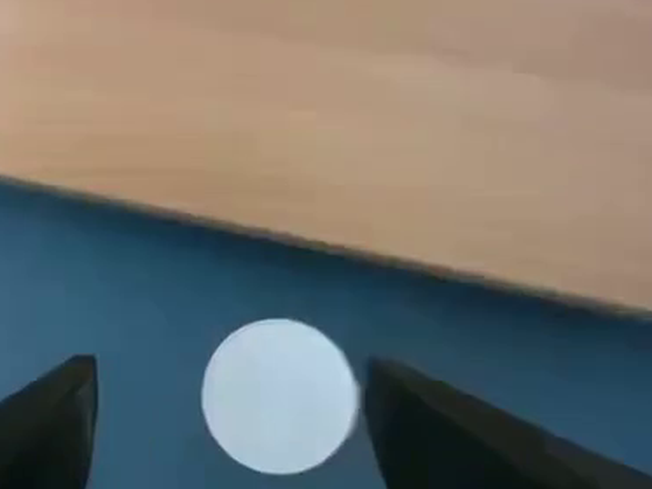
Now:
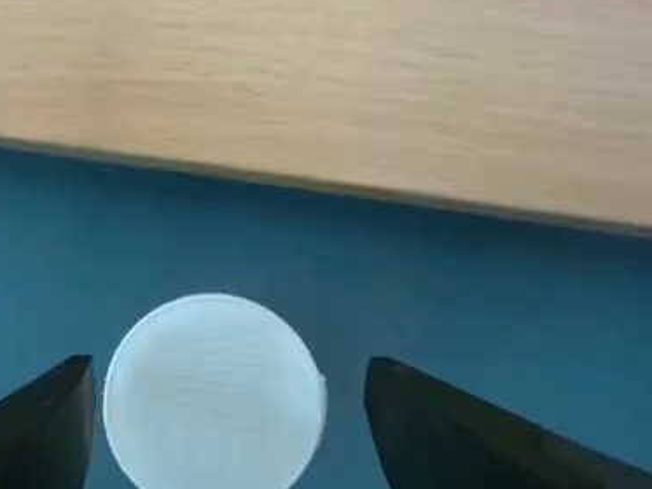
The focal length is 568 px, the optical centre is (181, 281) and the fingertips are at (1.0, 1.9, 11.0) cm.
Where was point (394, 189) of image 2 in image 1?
[418, 258]
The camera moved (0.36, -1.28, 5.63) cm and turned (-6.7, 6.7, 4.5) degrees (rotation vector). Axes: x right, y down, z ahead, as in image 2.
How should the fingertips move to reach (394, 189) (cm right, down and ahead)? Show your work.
In image 1: (418, 258)
Lens distortion: small
Without the rotation = (418, 258) rotated by (6.7, -6.7, -4.5) degrees = (341, 178)
Parallax in x = 341 - 394 = -53 px
Pixels from centre = 341 - 181 = 160 px
Depth = (focal length * move right - pixels from centre * move ahead) / parallax = (568 * 0.36 - 160 * 5.63) / (-53) = (204.48 - 900.8) / (-53) = -696.32 / (-53) = 13.1 cm
Right of the camera = (x - centre x) * depth / focal length = (394 - 181) * 13.1 / 568 = 4.9 cm
Down from the camera = (y - centre y) * depth / focal length = (189 - 281) * 13.1 / 568 = -2.1 cm
From the fingertips = (right, down, depth) - fingertips = (4.9, -2.1, 13.1) - (1.0, 1.9, 11.0) = (3.9, -4.0, 2.1) cm
Is that point where the fingertips would close? no
